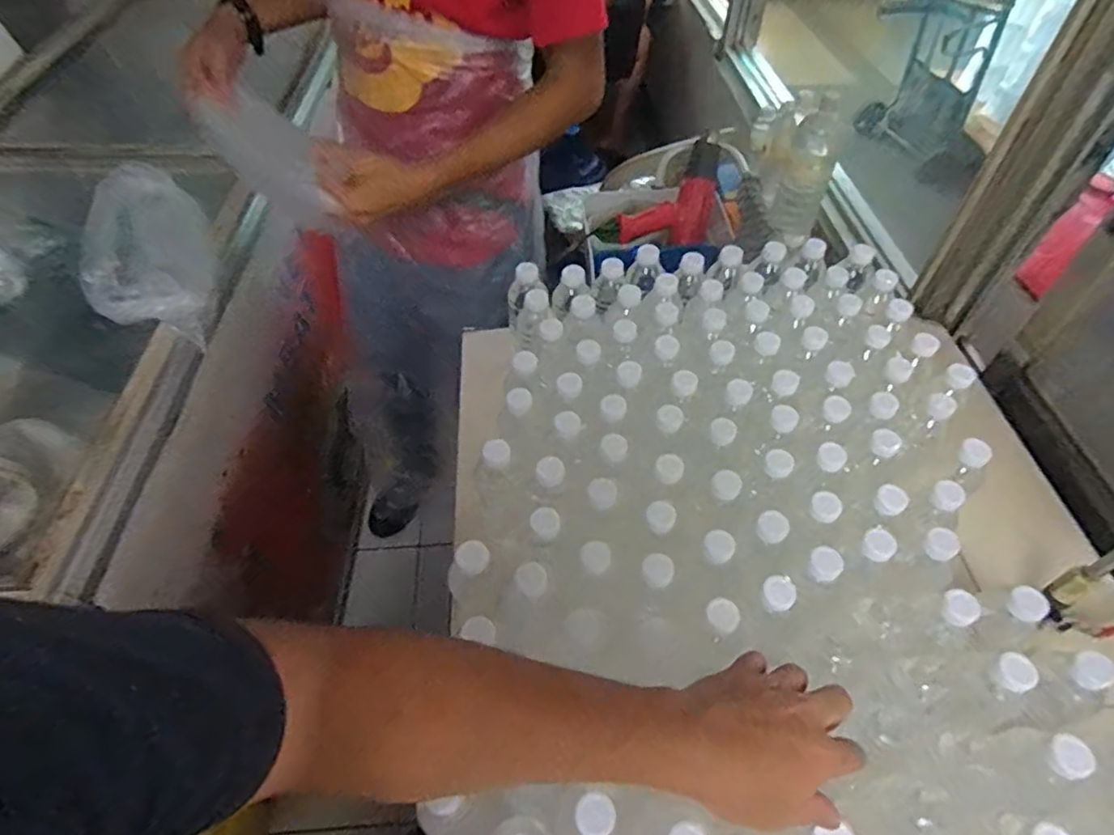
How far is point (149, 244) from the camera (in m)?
0.823
